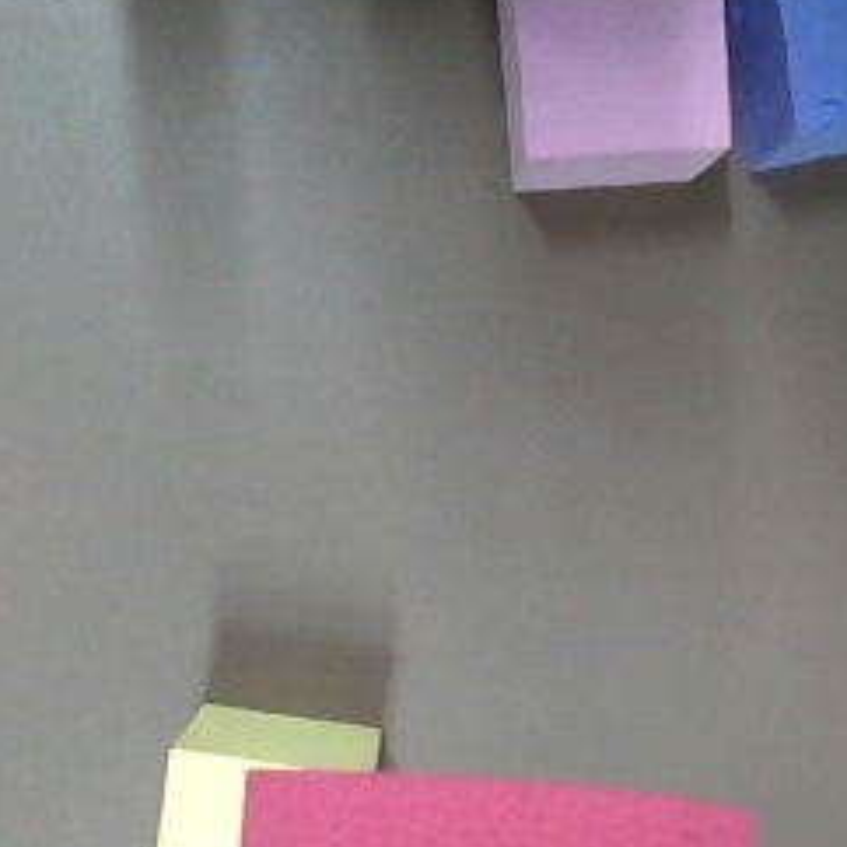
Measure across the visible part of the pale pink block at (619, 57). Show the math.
True size ≈ 6.2 cm
Edge pixels: (506, 64), (726, 52)
Size in pixels = sqrt((726 - 506)^2 + (64 - 52)^2) = 220 px
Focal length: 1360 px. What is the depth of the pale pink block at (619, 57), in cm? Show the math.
Distance = focal length * true size / size in pixels = 1360 * 6.2 / 220 = 38.3 cm
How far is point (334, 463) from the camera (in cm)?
44.8
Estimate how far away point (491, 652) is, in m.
0.462
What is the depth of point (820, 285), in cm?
45.5
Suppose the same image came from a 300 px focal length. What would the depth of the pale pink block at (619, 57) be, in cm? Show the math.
Distance = focal length * true size / size in pixels = 300 * 6.2 / 220 = 8.5 cm
